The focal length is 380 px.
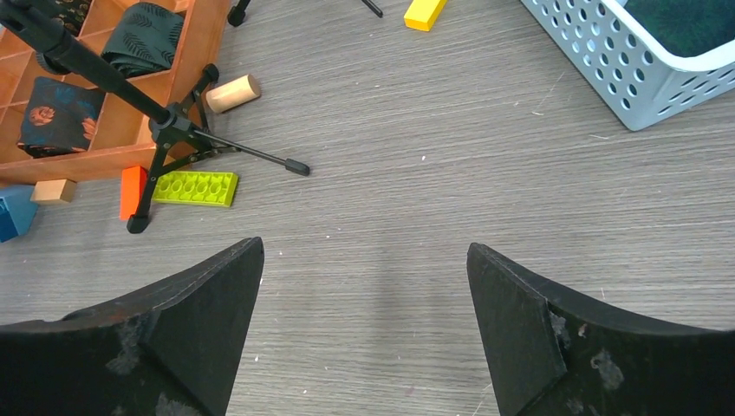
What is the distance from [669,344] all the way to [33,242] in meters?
0.57

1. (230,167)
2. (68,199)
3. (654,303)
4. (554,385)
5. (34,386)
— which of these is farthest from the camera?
(68,199)

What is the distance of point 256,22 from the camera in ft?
1.44

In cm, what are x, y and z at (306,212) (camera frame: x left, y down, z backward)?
(5.6, 0.3, -33.2)

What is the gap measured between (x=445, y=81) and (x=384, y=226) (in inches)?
5.58

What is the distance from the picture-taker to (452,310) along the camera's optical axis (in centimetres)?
26.8

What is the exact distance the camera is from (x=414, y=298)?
27.9cm

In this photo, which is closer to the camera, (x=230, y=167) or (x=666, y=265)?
(x=666, y=265)

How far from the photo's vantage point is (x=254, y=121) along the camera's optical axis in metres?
0.39

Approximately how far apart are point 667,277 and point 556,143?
116 millimetres

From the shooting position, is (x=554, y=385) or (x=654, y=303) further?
(x=654, y=303)

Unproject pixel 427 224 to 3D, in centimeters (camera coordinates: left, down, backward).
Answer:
(-4.5, 1.2, -29.5)

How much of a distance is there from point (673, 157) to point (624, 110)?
0.152 feet

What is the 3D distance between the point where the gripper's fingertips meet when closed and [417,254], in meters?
0.15

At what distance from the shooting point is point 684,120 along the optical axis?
0.862 ft

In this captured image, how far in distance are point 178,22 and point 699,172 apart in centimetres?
48.9

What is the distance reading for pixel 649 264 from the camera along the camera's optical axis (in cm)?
24.1

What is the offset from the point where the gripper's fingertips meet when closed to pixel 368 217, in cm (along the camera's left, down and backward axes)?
(-0.2, -1.0, -16.2)

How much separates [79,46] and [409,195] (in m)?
0.26

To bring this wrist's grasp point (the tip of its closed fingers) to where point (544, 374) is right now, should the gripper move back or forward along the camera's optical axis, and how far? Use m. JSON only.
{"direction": "back", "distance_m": 0.065}

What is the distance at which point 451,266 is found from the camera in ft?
0.91

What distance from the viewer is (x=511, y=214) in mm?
278

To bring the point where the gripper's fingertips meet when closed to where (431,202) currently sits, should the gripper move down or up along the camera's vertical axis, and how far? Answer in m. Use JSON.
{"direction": "up", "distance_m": 0.022}

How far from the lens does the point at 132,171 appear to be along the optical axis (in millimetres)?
389

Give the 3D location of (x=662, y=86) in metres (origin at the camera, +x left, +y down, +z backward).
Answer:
(-0.171, -0.072, -0.217)

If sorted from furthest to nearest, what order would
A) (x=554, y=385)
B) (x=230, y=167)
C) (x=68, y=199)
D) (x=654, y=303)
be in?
(x=68, y=199) → (x=230, y=167) → (x=654, y=303) → (x=554, y=385)

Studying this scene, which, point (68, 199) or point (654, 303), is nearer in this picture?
point (654, 303)
